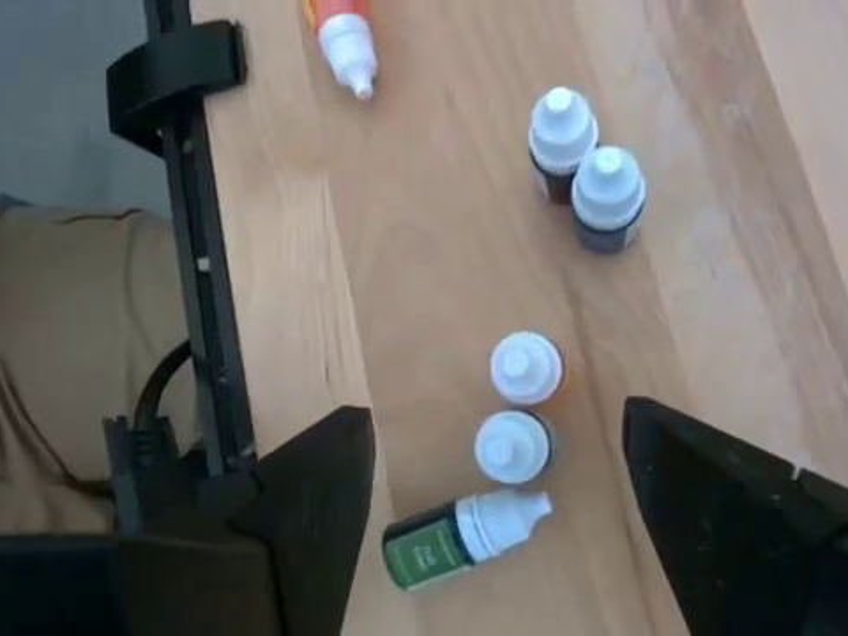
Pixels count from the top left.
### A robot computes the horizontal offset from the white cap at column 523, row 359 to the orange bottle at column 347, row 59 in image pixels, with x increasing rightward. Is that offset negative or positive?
Negative

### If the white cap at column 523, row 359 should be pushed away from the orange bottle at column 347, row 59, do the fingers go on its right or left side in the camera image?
Left

